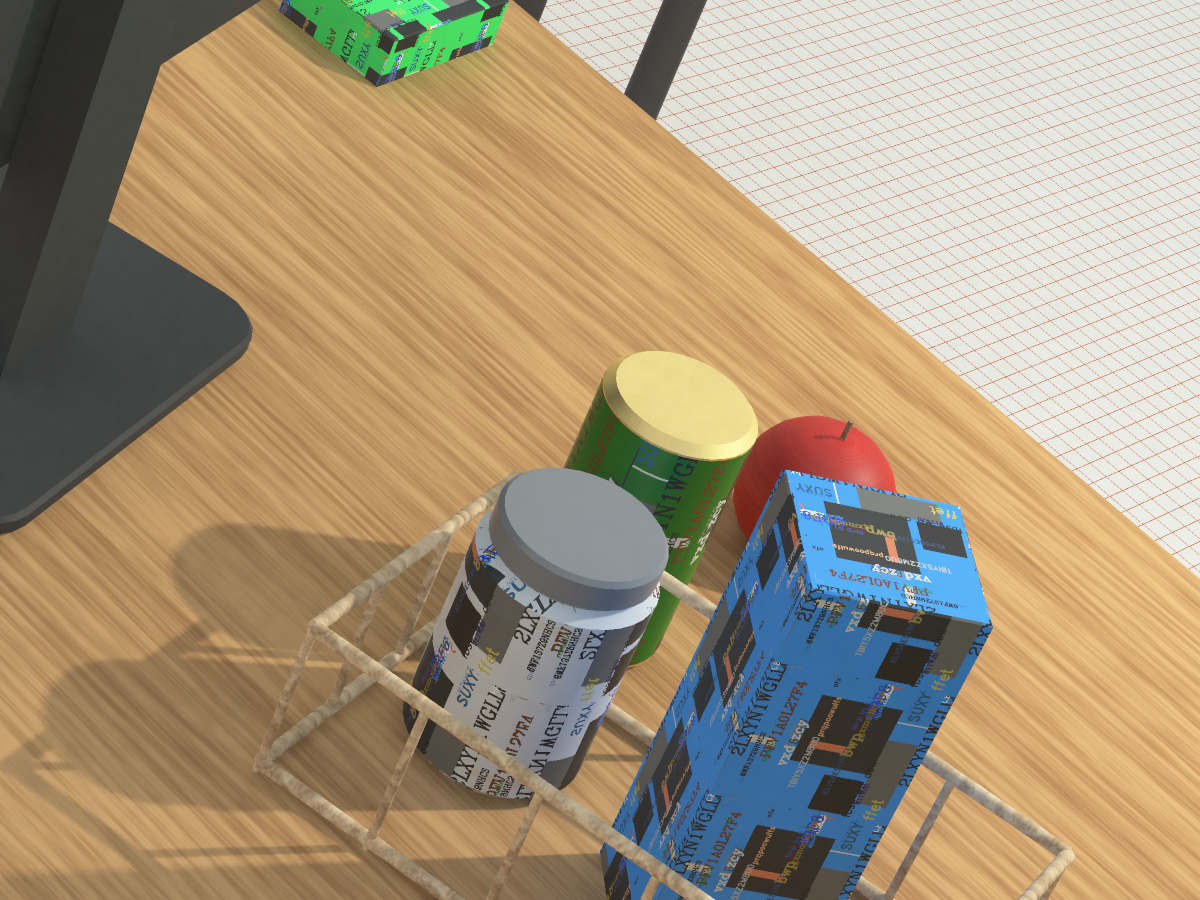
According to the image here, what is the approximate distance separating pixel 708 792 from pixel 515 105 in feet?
1.960

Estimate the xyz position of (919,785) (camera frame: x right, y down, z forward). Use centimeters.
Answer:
(13.2, 13.9, 169.0)

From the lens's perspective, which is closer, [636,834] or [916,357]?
[636,834]

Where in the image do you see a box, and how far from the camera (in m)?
[807,697], 1.456 m

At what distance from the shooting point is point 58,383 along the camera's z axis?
1684 mm

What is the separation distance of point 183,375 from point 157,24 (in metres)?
0.175

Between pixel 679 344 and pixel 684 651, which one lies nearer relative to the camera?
pixel 684 651

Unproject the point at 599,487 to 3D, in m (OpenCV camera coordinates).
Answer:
(0.000, 0.014, 1.572)

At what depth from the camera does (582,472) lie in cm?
157.6

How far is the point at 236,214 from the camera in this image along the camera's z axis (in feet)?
6.040

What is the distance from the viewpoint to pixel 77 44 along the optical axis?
1.581m

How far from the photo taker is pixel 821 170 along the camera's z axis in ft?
10.764

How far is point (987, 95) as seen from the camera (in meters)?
3.472

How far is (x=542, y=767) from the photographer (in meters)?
1.579

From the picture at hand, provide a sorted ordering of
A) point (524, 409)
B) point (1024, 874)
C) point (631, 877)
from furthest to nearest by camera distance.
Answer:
point (524, 409)
point (1024, 874)
point (631, 877)

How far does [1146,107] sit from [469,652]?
82.67 inches

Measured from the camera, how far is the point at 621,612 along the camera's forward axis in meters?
1.543

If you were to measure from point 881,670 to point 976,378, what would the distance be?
5.524 feet
